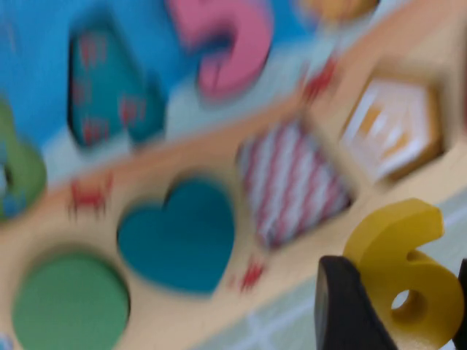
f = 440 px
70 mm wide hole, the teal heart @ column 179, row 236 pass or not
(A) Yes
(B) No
A
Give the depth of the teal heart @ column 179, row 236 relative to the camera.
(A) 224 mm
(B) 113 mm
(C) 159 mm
C
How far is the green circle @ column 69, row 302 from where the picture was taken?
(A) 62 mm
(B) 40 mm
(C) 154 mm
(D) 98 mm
C
